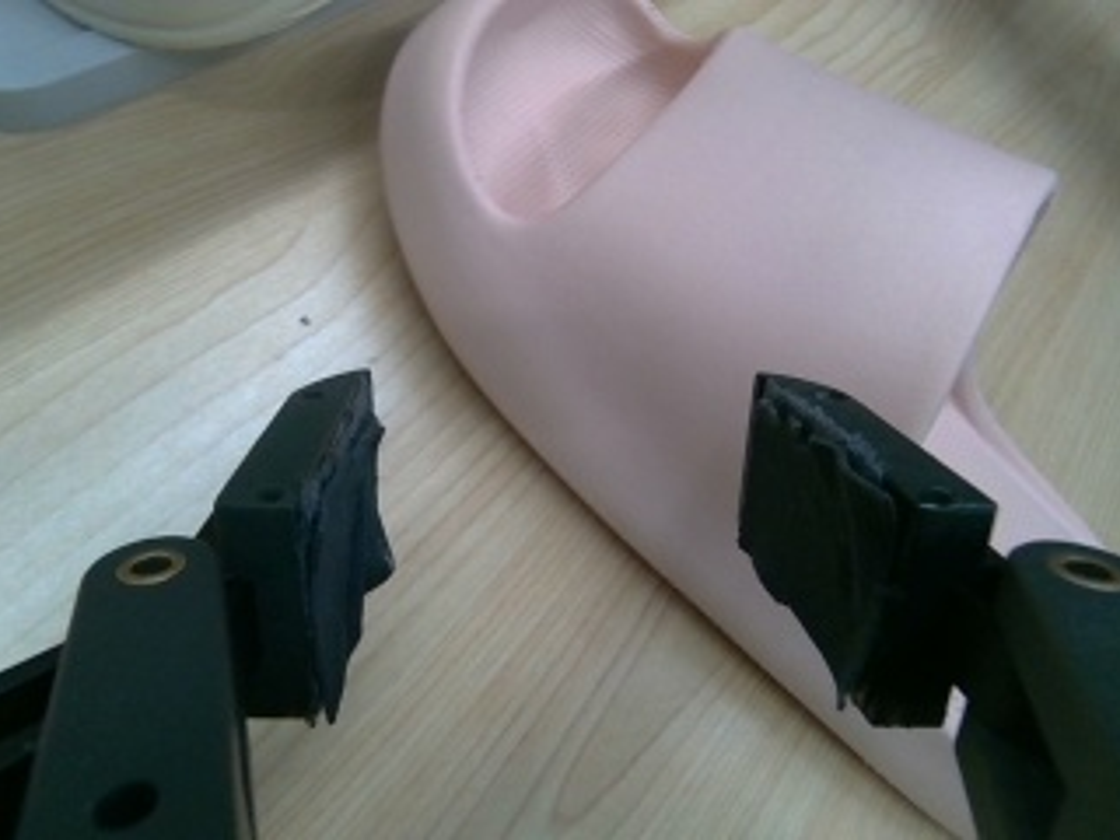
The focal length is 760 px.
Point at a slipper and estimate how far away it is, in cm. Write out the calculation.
Location: (691, 218)
Edge pixels: (610, 521), (963, 137)
Size in the image = √((963 - 610)² + (521 - 137)²) = 522 px
True size ≈ 10.4 cm
Depth = focal length × true size / size in the image = 760 × 10.4 / 522 = 15.1 cm
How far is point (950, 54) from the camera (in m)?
0.318
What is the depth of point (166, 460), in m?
0.146
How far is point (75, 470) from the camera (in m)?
0.139
